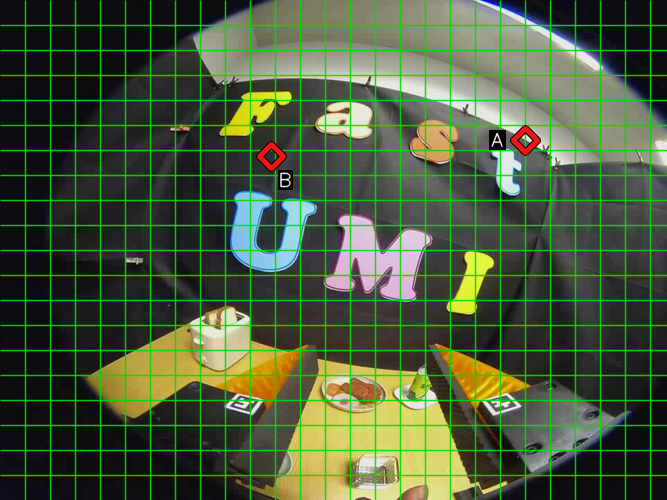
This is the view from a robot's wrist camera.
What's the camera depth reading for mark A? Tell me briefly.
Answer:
That's 726mm.
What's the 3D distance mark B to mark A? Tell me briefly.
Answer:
Just about 1239mm.
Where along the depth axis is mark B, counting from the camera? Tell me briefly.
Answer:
Approximately 806mm.
